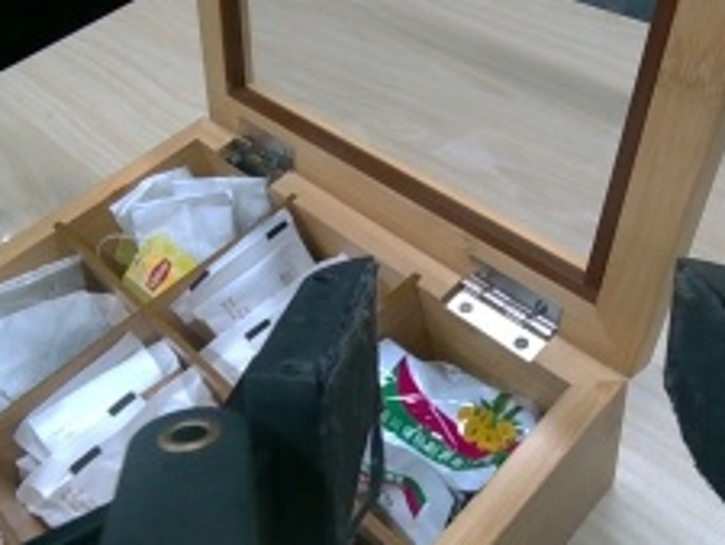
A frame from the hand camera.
Test: the hinge at column 491, row 301 width greater than 4 cm?
Answer:
No.
